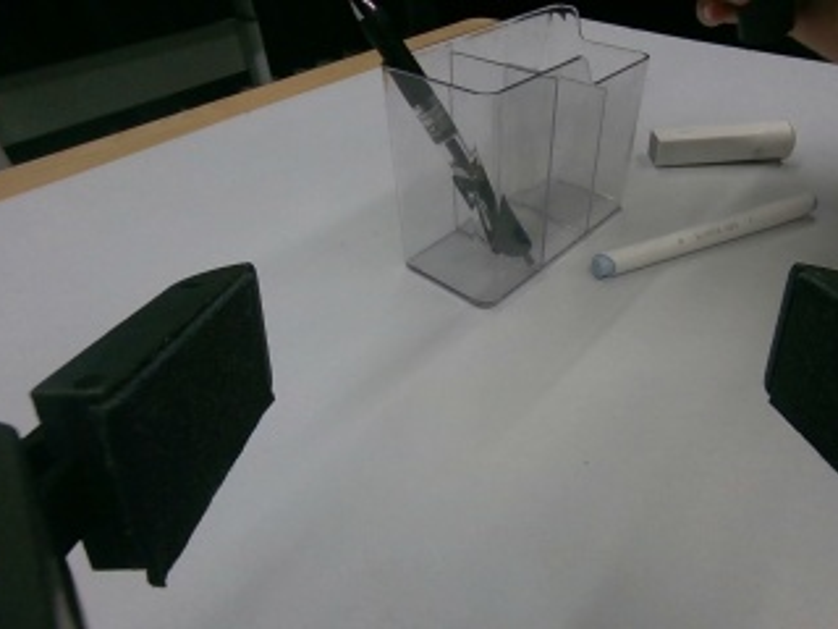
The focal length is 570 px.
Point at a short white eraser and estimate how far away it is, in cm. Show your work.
Pixel: (721, 142)
Edge pixels: (650, 149), (794, 140)
Span in the image = √((794 - 650)² + (149 - 140)²) = 144 px
True span ≈ 9.2 cm
Depth = focal length · true span / span in the image = 570 · 9.2 / 144 = 36.4 cm
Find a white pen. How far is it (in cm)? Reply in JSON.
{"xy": [705, 237], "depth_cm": 29.8}
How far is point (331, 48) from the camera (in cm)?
217.9
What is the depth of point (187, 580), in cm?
17.5
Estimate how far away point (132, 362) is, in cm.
6.3
